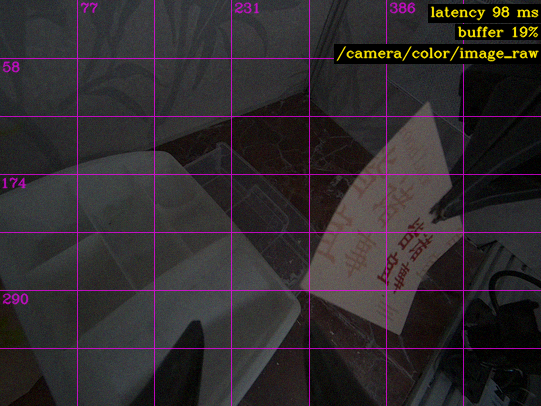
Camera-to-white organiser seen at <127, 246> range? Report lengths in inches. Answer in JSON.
{"answer_in": 9.1}

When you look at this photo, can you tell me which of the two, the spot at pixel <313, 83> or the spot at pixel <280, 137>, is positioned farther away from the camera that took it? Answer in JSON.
{"answer": "spot at pixel <313, 83>"}

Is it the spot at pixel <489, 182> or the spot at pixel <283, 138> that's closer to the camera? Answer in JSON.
{"answer": "spot at pixel <489, 182>"}

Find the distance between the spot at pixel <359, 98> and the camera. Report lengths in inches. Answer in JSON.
{"answer_in": 31.0}

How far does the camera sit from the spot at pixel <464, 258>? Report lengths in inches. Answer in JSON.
{"answer_in": 24.5}

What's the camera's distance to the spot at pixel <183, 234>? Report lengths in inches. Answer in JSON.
{"answer_in": 9.8}

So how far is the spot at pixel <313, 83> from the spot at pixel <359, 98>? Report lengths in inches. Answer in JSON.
{"answer_in": 7.3}

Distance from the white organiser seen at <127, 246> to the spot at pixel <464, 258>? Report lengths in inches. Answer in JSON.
{"answer_in": 29.8}

